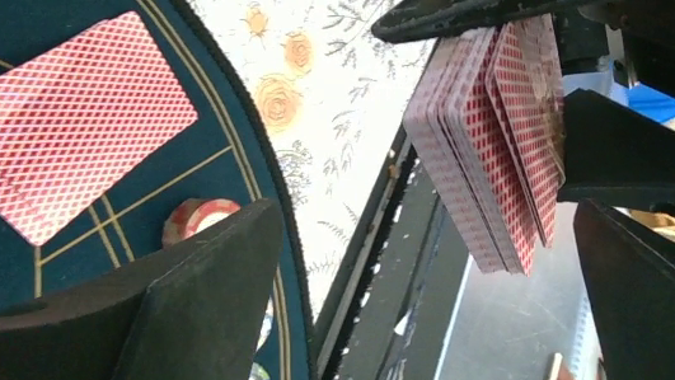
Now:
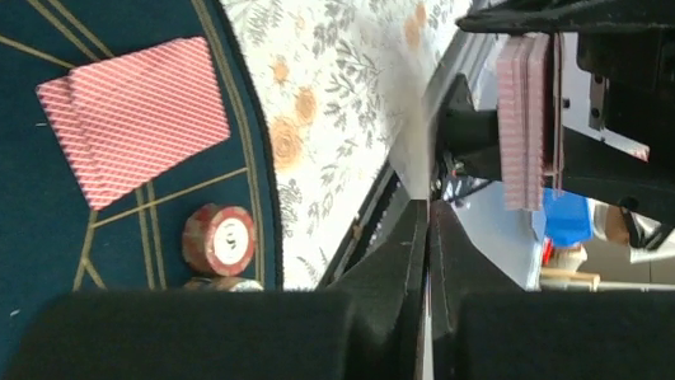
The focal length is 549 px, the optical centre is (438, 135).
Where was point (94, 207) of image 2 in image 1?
[37, 243]
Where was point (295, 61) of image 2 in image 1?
[275, 4]
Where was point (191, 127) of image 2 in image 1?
[144, 122]
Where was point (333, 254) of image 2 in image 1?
[364, 206]
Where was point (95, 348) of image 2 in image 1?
on the gripper
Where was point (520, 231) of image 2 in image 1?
hidden
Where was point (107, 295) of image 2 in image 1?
on the gripper
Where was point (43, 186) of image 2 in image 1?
out of view
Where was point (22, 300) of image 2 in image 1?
out of view
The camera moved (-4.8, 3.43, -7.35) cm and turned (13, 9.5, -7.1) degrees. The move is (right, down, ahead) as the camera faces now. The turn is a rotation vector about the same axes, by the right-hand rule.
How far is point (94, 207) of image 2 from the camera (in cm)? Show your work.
In image 1: (37, 243)
Lens distortion: small
With the camera's turn undone = (37, 243) rotated by (-13, -9.5, 7.1) degrees = (-184, 340)
Parallax in x = -184 - 94 = -278 px
Pixels from centre = -184 - 438 = -622 px
Depth = (focal length * move right - pixels from centre * move ahead) / parallax = (549 * (-4.8) - (-622) * (-7.35)) / (-278) = (-2635.2 - 4571.7) / (-278) = -7206.9 / (-278) = 25.9 cm
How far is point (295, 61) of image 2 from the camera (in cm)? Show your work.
In image 1: (275, 4)
Lens distortion: small
With the camera's turn undone = (275, 4) rotated by (-13, -9.5, 7.1) degrees = (188, 102)
Parallax in x = 188 - 295 = -107 px
Pixels from centre = 188 - 438 = -250 px
Depth = (focal length * move right - pixels from centre * move ahead) / parallax = (549 * (-4.8) - (-250) * (-7.35)) / (-107) = (-2635.2 - 1837.5) / (-107) = -4472.7 / (-107) = 41.8 cm
